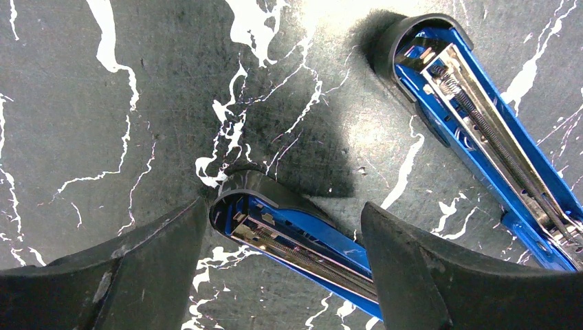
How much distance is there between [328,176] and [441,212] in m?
0.074

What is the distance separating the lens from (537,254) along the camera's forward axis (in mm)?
182

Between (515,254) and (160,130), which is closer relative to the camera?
(160,130)

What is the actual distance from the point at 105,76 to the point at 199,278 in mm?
122

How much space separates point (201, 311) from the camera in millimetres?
194

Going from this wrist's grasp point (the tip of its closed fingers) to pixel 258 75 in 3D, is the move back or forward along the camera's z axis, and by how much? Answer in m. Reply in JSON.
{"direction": "back", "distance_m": 0.026}

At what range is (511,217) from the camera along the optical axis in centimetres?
16.9

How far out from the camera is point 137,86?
0.122m

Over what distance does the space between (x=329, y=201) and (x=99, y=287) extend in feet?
0.375

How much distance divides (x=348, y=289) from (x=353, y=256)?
0.020 metres

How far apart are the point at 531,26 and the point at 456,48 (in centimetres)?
5.8

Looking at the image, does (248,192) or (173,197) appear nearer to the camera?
(248,192)

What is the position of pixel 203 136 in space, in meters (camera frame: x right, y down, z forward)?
(-0.038, -0.014, 0.135)

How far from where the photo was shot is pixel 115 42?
113mm

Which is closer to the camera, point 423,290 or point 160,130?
point 423,290

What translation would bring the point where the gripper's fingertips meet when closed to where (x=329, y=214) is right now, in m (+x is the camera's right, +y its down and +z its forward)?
(0.026, 0.008, 0.014)

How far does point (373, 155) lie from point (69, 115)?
0.139 metres

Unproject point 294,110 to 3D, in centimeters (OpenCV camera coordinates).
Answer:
(0.4, -2.6, 13.3)

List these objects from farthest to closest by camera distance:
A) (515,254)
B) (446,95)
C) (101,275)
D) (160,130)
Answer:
(515,254), (160,130), (446,95), (101,275)

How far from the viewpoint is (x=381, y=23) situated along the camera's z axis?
0.118 m

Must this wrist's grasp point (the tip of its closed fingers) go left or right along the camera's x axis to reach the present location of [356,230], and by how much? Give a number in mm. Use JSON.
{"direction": "right", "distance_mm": 43}

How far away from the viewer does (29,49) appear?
112 millimetres

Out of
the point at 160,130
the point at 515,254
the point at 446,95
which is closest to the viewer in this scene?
the point at 446,95

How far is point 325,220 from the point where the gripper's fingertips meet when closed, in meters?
0.025

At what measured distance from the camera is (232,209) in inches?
5.03

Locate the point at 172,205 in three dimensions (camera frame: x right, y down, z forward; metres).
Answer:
(-0.058, 0.019, 0.151)

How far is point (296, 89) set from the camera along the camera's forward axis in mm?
128
